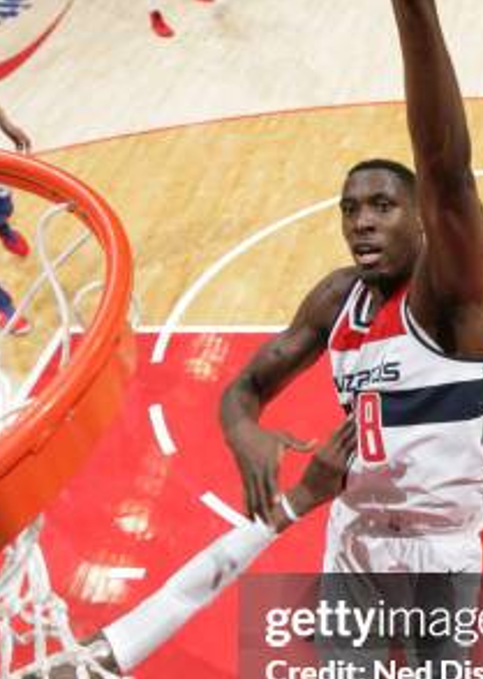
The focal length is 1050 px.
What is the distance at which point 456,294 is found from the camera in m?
2.16

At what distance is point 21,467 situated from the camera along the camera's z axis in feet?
5.77

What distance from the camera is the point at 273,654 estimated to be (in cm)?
368

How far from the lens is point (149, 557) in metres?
4.10

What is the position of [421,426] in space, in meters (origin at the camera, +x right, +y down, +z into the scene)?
(0.44, 0.21, 2.52)

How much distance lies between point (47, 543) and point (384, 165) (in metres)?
2.37

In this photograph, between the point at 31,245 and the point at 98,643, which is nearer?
the point at 98,643

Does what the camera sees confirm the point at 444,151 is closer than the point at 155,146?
Yes

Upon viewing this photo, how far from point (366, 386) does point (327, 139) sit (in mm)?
4750

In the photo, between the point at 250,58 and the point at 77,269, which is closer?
the point at 77,269

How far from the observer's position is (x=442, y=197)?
1.93 metres

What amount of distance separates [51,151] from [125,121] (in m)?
0.65

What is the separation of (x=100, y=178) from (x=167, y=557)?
3486 millimetres

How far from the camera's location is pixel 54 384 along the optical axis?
191cm

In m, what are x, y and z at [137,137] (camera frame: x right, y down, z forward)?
(-0.71, -1.39, 7.45)

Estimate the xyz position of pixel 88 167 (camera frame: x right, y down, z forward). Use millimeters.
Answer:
(-1002, -1132, 7127)

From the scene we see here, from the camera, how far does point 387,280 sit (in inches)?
99.9

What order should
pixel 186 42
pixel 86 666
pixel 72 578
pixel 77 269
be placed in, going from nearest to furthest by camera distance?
pixel 86 666 < pixel 72 578 < pixel 77 269 < pixel 186 42

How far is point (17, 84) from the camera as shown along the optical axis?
8414 millimetres

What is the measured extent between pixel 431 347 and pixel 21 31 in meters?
7.82

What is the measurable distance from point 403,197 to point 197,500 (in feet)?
7.14

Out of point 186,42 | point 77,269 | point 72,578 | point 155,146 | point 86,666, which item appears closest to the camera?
point 86,666

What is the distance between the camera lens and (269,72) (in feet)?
26.7
